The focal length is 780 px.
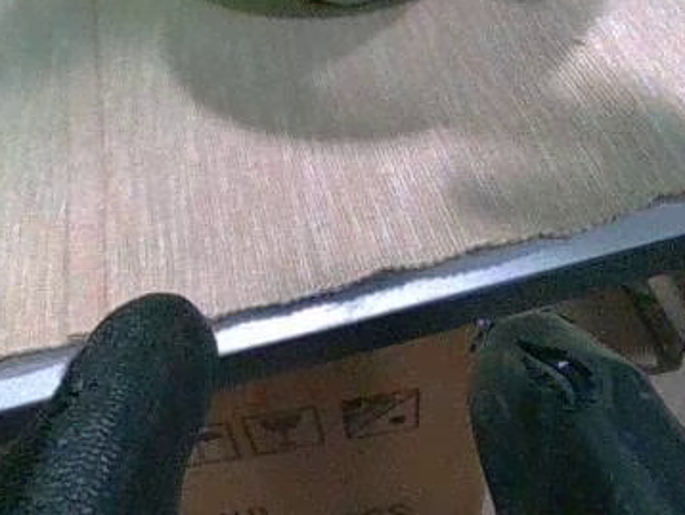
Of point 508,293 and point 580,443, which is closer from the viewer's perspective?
point 580,443

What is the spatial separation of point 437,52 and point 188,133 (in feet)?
0.294

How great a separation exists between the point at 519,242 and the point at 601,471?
6.20 inches

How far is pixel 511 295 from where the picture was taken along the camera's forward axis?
221mm

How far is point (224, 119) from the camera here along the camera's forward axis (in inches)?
10.44

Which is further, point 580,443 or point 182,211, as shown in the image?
point 182,211

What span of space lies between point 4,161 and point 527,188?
175mm

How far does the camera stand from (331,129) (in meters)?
0.256

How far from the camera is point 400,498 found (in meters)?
0.630

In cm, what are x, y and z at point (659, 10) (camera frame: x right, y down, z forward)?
(10.6, -8.3, 27.4)

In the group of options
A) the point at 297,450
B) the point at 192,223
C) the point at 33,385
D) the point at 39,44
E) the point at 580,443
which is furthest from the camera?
the point at 297,450

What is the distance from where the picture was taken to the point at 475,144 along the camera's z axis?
245 mm

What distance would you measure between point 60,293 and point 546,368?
7.04 inches

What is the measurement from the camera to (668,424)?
7.2 cm

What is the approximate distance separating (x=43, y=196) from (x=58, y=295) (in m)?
0.044

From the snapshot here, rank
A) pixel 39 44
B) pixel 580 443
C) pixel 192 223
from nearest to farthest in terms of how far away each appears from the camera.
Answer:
1. pixel 580 443
2. pixel 192 223
3. pixel 39 44

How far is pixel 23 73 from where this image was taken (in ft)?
0.972

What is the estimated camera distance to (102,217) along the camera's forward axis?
244mm

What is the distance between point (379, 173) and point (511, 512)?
162 millimetres

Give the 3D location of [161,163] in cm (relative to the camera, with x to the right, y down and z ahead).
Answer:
(-6.0, -3.1, 25.5)

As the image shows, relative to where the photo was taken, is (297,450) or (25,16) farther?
(297,450)

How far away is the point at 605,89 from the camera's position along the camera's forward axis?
0.253 metres

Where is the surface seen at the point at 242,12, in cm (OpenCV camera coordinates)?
(-3.9, -9.5, 30.1)
